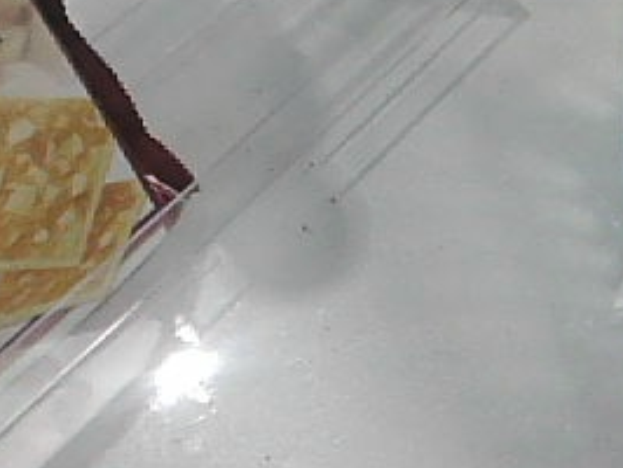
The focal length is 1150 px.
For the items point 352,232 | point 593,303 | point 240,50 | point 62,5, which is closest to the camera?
point 62,5

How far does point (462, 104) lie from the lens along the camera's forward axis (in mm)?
453

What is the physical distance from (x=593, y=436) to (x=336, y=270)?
11.0cm

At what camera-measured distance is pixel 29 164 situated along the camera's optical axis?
0.363m

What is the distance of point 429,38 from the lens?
0.475 m

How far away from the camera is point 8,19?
0.346 meters

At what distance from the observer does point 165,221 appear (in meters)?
0.413

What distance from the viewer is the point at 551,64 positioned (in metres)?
0.461

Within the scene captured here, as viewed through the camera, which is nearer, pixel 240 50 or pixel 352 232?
pixel 352 232

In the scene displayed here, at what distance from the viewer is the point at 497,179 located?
0.429m

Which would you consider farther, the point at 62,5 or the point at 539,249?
the point at 539,249

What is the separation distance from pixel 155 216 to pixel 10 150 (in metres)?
0.064

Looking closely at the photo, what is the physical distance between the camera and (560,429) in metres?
0.367

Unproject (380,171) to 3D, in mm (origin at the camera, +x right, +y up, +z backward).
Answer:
(26, 24, -437)

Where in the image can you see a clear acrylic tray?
(347, 8)

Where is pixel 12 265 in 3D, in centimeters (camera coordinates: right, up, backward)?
(-9.1, -1.0, -37.0)

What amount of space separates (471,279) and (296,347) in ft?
0.219

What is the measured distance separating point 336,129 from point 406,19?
0.065m
